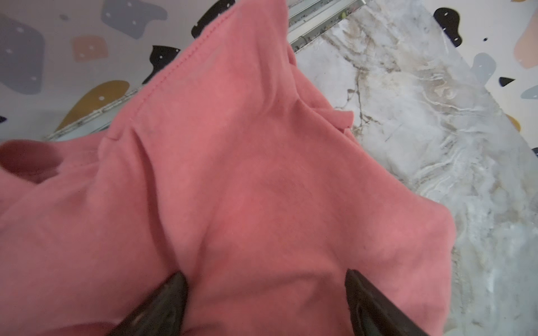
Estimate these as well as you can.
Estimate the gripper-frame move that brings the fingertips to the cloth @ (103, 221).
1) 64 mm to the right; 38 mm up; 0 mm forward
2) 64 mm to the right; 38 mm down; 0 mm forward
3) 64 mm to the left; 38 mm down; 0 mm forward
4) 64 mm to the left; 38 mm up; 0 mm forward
4
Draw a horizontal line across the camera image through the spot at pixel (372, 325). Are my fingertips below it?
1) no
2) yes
1
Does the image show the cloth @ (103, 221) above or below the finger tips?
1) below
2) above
2
